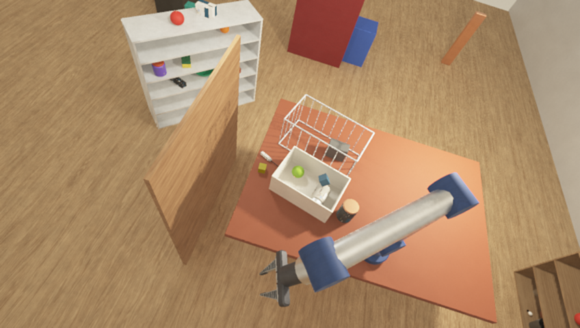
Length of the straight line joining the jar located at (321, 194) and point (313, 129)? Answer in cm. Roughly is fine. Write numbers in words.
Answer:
forty-four centimetres
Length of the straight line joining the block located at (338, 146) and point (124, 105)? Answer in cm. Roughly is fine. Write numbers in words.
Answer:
one hundred ninety centimetres
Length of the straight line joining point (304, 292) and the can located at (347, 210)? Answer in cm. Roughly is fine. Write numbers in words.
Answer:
ninety centimetres
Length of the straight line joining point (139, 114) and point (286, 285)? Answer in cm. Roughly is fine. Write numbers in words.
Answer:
two hundred eleven centimetres
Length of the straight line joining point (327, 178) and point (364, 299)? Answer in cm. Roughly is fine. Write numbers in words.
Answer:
one hundred six centimetres
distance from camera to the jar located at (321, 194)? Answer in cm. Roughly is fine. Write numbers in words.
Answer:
one hundred thirty-six centimetres
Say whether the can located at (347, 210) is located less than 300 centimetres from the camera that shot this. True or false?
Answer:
true
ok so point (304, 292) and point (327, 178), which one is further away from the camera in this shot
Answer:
point (304, 292)
